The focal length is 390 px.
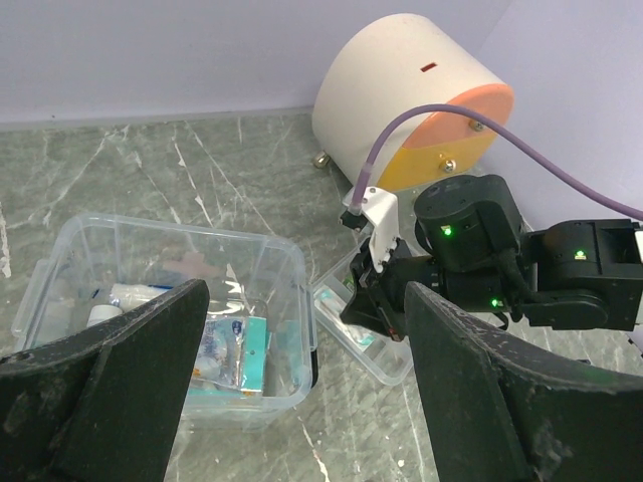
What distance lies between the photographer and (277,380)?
1.292ft

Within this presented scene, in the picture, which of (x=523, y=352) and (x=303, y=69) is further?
(x=303, y=69)

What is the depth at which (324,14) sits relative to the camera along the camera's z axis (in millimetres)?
615

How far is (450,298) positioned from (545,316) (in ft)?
0.247

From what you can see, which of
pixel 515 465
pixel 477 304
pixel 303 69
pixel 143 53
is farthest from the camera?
pixel 303 69

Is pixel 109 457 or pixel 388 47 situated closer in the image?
pixel 109 457

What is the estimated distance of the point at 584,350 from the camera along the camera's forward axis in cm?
62.6

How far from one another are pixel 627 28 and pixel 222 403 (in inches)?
32.02

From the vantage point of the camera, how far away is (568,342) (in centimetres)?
62.4

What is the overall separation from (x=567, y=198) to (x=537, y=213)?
0.222 ft

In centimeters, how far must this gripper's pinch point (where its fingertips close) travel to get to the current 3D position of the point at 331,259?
41.4

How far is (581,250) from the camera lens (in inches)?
11.56

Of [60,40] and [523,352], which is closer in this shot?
[523,352]

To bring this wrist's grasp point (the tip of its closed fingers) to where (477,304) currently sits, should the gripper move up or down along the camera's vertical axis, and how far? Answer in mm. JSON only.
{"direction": "down", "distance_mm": 34}

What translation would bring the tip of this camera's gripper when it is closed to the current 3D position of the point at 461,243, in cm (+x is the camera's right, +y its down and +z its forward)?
(10.9, -1.9, 15.7)

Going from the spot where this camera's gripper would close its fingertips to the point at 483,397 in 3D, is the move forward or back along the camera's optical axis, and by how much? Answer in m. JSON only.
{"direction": "back", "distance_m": 0.073}

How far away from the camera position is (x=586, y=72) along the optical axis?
0.692m

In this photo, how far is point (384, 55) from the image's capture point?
1.609ft

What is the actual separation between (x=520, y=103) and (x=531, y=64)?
7.4 centimetres

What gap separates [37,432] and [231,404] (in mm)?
257

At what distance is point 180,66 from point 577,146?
27.92 inches

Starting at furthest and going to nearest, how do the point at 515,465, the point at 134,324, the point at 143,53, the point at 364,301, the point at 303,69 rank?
the point at 303,69 > the point at 143,53 > the point at 364,301 > the point at 134,324 > the point at 515,465

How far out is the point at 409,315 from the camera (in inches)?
5.44

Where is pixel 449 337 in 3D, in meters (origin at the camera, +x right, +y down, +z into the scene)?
(0.032, 0.023, 0.096)

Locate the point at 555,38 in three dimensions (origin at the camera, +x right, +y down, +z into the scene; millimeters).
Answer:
(436, -381, 722)

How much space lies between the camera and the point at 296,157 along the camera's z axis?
665 mm

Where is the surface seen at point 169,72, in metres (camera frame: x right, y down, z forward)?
(-0.224, -0.253, 0.578)
